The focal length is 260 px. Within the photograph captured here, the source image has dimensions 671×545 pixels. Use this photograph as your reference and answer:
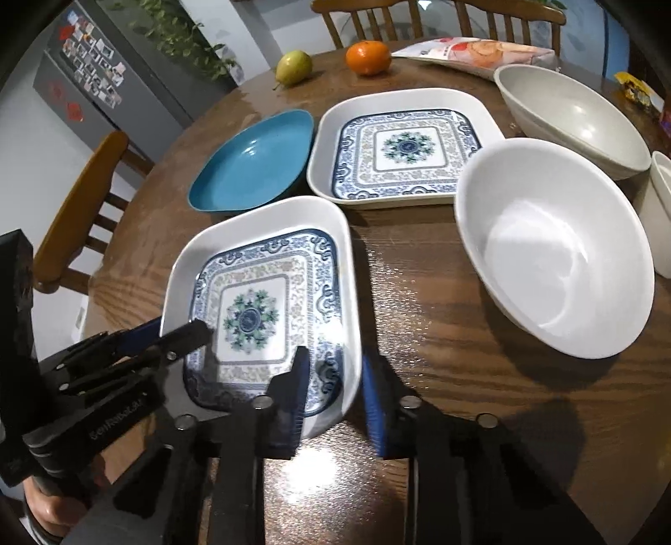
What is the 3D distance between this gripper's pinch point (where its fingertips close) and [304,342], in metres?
0.021

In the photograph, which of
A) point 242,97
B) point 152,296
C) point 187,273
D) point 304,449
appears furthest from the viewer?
point 242,97

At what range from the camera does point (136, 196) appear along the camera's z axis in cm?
35.9

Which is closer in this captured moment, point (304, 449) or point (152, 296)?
point (304, 449)

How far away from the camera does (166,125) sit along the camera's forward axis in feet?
2.642

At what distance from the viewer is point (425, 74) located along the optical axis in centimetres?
22.7

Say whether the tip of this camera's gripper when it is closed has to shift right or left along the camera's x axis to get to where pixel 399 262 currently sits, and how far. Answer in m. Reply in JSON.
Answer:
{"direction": "right", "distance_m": 0.037}

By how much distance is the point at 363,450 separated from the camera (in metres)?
0.109

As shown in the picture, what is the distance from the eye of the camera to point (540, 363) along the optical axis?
0.314ft

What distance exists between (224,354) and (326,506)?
0.112 m

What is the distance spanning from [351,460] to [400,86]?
34.5 cm

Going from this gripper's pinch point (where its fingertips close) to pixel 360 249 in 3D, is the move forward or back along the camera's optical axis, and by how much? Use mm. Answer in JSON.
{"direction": "forward", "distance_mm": 26}

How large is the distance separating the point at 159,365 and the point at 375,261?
13.3 cm

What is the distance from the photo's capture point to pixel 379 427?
0.070 m

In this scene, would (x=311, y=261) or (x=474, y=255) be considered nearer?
(x=474, y=255)

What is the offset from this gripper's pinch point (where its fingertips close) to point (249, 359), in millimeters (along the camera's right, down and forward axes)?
(-52, 8, 18)

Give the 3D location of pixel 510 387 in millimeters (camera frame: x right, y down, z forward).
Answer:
(86, 49, 98)

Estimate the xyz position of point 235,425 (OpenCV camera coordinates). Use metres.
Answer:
(-0.029, 0.041, 0.065)

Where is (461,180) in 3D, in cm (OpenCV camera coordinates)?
(5.6, -4.7, 9.6)

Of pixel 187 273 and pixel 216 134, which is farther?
pixel 216 134

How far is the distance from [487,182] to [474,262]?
58 mm

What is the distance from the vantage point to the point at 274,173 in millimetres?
209

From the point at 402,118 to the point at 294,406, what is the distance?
236mm

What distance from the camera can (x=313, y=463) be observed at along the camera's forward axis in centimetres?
11.3

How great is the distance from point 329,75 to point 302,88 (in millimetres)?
49

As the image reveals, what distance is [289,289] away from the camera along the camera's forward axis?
157 mm

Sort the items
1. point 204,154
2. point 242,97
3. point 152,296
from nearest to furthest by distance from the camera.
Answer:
point 152,296
point 204,154
point 242,97
